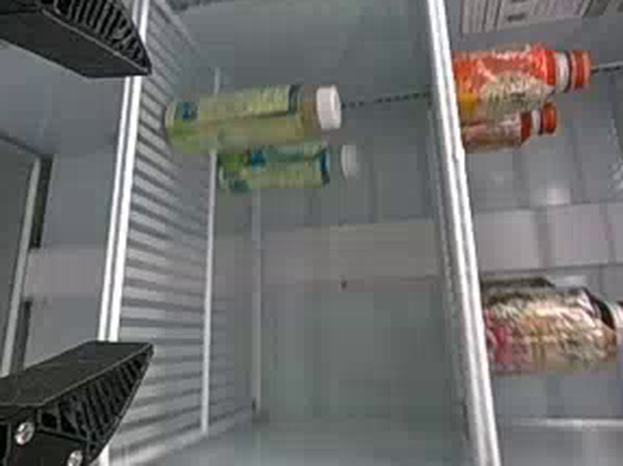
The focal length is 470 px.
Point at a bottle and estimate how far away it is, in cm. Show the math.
Position in the image: (265, 115)
Endpoints: (165, 128), (340, 107)
Apparent size = √((340 − 165)² + (128 − 107)²) = 176 px
Actual size ≈ 17.8 cm
Depth = focal length × actual size ÷ apparent size = 470 × 17.8 ÷ 176 = 47.5 cm
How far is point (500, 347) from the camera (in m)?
0.36
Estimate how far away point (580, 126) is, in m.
0.69
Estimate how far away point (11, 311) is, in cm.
80.3
